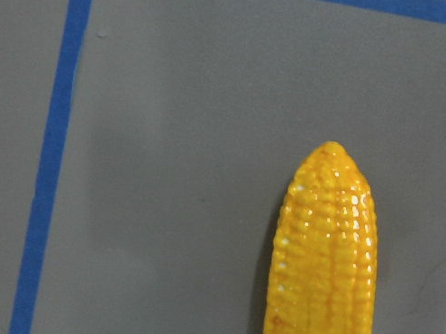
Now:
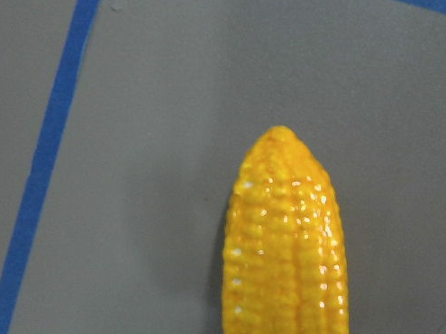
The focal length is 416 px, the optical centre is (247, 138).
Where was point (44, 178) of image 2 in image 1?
[49, 198]
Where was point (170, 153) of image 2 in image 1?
[166, 162]
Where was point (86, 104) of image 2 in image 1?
[82, 126]
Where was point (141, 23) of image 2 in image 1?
[126, 47]
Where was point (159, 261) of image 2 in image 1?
[166, 262]
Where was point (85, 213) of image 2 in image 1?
[91, 226]
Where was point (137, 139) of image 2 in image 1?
[133, 153]
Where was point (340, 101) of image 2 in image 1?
[313, 100]
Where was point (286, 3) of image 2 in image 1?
[257, 17]
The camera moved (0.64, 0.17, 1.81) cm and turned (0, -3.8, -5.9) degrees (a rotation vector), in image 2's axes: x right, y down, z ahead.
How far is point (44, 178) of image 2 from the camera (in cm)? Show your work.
In image 1: (49, 198)
Lens distortion: small
With the camera's turn undone = (49, 198) rotated by (0, 3.8, 5.9) degrees = (77, 178)
Shift in x = 77 - 44 = 33 px
Pixels from centre = 77 - 247 = -170 px
Depth = (focal length * move right - pixels from centre * move ahead) / shift = (416 * 0.64 - (-170) * 1.81) / 33 = (266.24 - (-307.7)) / 33 = 573.94 / 33 = 17.4 cm
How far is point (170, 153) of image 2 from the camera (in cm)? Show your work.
In image 1: (166, 162)
Lens distortion: small
With the camera's turn undone = (166, 162) rotated by (0, 3.8, 5.9) degrees = (192, 155)
Shift in x = 192 - 170 = 22 px
Pixels from centre = 192 - 247 = -55 px
Depth = (focal length * move right - pixels from centre * move ahead) / shift = (416 * 0.64 - (-55) * 1.81) / 22 = (266.24 - (-99.55)) / 22 = 365.79 / 22 = 16.6 cm
